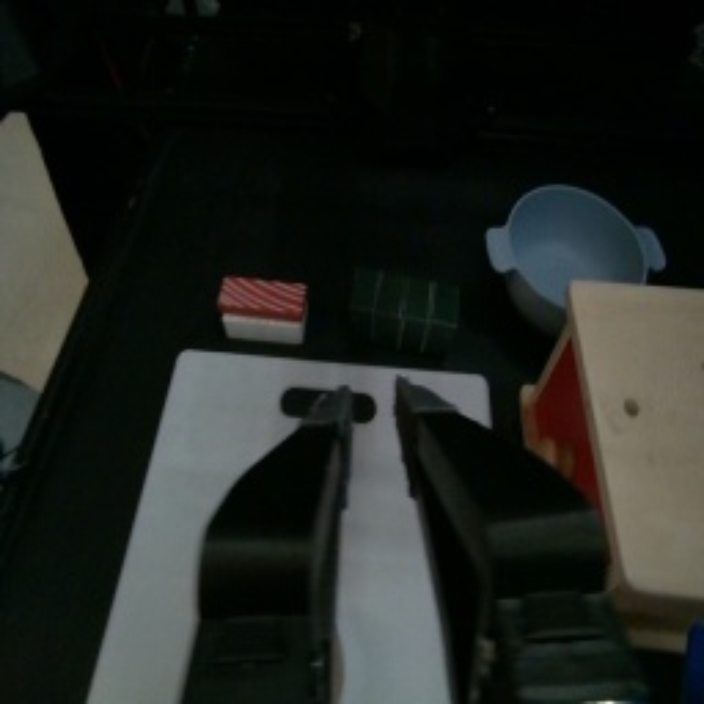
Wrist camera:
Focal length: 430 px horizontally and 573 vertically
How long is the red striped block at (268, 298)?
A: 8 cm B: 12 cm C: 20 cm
A
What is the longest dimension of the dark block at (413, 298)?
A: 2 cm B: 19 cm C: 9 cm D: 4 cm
C
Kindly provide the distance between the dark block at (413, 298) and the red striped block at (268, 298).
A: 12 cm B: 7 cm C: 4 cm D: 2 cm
A
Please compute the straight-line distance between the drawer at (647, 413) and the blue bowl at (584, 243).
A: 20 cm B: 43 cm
A
